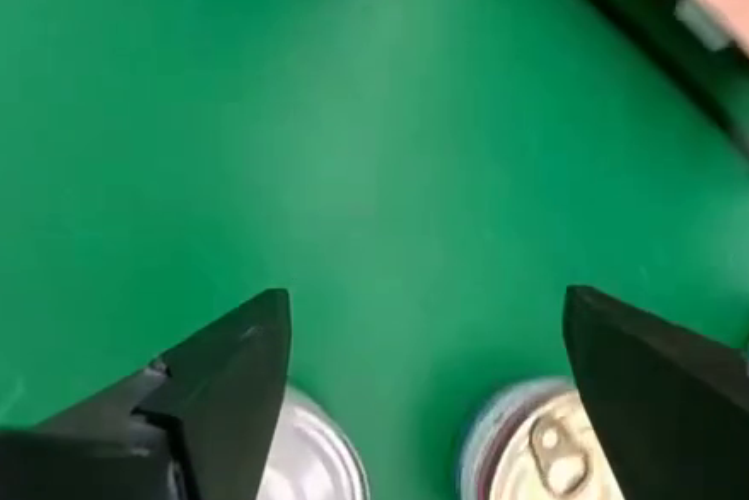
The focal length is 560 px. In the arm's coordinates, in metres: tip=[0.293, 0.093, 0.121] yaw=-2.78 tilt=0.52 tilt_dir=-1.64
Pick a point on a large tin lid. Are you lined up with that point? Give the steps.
Large tin lid: at (313, 492)
Spot straight below the gripper: (331, 292)
Offset right in the picture ≈ -0.011 m
Offset up in the picture ≈ -0.066 m
Picture right, in the arm's axes = (cos(yaw), sin(yaw)) = (cos(-2.78), sin(-2.78)) = (-0.935, -0.354)
Picture up, in the arm's axes = (-sin(yaw), cos(yaw)) = (0.354, -0.935)
Move = offset right × picture right + offset up × picture up = -0.011 × (-0.935, -0.354) + (-0.066) × (0.354, -0.935) = (-0.013, 0.066) m
Target = tip + move = (0.293, 0.093) + (-0.013, 0.066) = (0.280, 0.159) m
Length of the move = √((-0.013)² + 0.066²) = 0.067 m
Lined up (within 0.02 m)? 0.067 ≥ 0.02, so no
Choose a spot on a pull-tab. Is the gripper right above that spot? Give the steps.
Pull-tab: at (558, 454)
Spot straight below the gripper: (331, 292)
Offset right in the picture ≈ 0.078 m
Offset up in the picture ≈ -0.059 m
Picture right, in the arm's axes = (cos(yaw), sin(yaw)) = (cos(-2.78), sin(-2.78)) = (-0.935, -0.354)
Picture up, in the arm's axes = (-sin(yaw), cos(yaw)) = (0.354, -0.935)
Move = offset right × picture right + offset up × picture up = 0.078 × (-0.935, -0.354) + (-0.059) × (0.354, -0.935) = (-0.094, 0.028) m
Target = tip + move = (0.293, 0.093) + (-0.094, 0.028) = (0.199, 0.121) m
Length of the move = √((-0.094)² + 0.028²) = 0.098 m
Lined up (within 0.02 m)? 0.098 ≥ 0.02, so no
